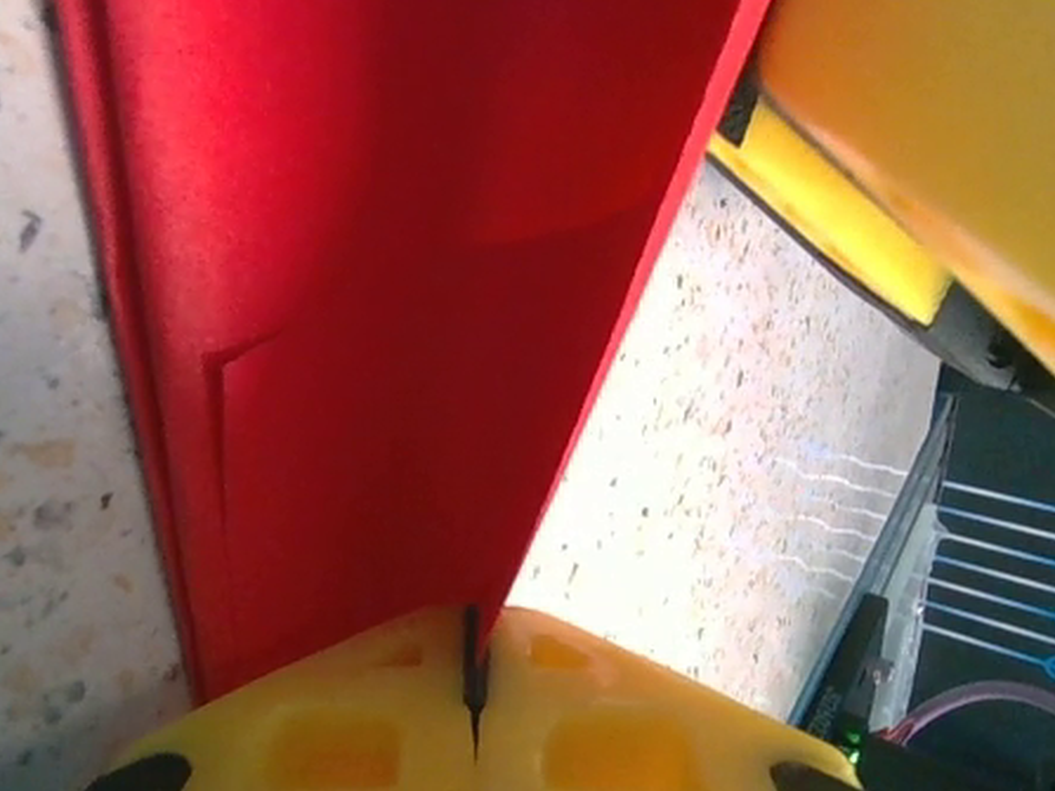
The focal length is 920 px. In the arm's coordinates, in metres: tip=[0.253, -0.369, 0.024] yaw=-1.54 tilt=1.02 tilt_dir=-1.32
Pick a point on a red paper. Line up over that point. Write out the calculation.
Red paper: pixel (404, 15)
Spot straight below the gripper: (381, 620)
Offset right in the image ≈ -0.005 m, ignoring height (the point only appears right of the landing spot because of the viewpoint)
Offset up in the image ≈ 0.062 m
Image right, in the arm's axes = (cos(yaw), sin(yaw)) = (cos(-1.54), sin(-1.54)) = (0.031, -1.000)
Image up, in the arm's axes = (-sin(yaw), cos(yaw)) = (1.000, 0.031)
Move = offset right × image right + offset up × image up = -0.005 × (0.031, -1.000) + 0.062 × (1.000, 0.031) = (0.062, 0.007) m
Target = tip + move = (0.253, -0.369) + (0.062, 0.007) = (0.315, -0.362) m
Length of the move = √(0.062² + 0.007²) = 0.062 m
Lined up to begin with (within 0.02 m)? 0.062 ≥ 0.02, so no
